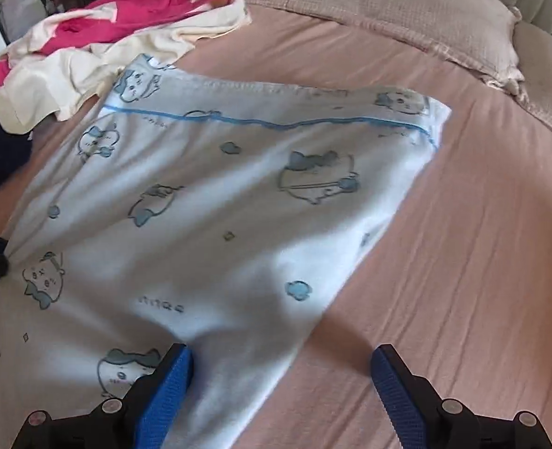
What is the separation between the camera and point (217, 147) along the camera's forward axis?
16.9 centimetres

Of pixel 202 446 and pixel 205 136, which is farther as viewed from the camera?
pixel 205 136

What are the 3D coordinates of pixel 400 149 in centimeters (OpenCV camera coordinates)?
(6.1, -4.0, 13.2)

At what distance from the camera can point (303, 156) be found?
0.478 feet

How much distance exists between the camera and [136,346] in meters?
0.113

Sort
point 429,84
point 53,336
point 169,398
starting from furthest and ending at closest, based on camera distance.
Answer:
point 429,84 > point 53,336 > point 169,398

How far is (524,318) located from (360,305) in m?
0.111

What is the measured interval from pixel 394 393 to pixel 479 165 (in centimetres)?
18.2

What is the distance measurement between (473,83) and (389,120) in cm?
22.2

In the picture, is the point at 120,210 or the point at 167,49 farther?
the point at 167,49

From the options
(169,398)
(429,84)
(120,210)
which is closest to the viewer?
(169,398)

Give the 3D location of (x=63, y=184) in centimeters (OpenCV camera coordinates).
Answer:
(-15.3, -3.6, 16.6)

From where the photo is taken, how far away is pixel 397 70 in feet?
0.796

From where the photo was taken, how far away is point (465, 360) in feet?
0.357

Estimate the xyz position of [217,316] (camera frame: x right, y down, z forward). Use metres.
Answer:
(-0.025, 0.039, 0.116)

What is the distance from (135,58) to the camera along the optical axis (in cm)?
20.7

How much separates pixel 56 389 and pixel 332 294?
0.153 metres

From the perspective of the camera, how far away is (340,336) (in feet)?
0.390

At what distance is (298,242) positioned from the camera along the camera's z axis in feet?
0.391

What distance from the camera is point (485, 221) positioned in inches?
5.92

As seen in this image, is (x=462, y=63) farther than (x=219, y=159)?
Yes

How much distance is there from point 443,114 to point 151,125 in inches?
7.64

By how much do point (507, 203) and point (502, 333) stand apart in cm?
9.8
